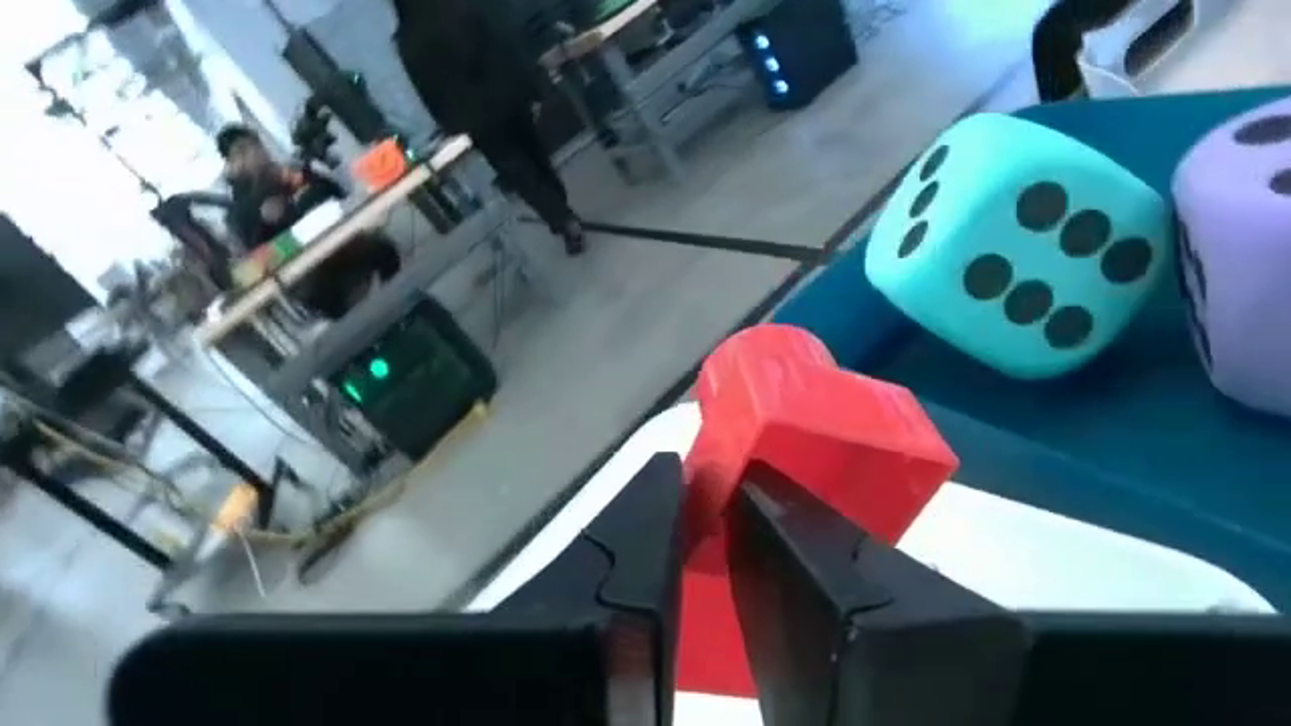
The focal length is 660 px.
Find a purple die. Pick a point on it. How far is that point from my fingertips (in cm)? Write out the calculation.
Where the fingertips would meet: at (710, 483), depth ≈ 11.0 cm
Purple die: at (1235, 170), depth ≈ 19.5 cm
Ahead = object depth - fingertip depth = 19.5 - 11.0 = 8.5 cm
Right of the fingertips ≈ 16.7 cm
Down from the fingertips ≈ -7.9 cm
Straight-line distance = √(ahead² + right² + down²) = √(8.5² + 16.7² + (-7.9)²) = 20.3 cm
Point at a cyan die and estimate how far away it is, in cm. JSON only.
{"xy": [1019, 251], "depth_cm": 23.2}
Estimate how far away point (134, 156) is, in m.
3.05
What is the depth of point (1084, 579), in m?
0.14
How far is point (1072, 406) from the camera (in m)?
0.26
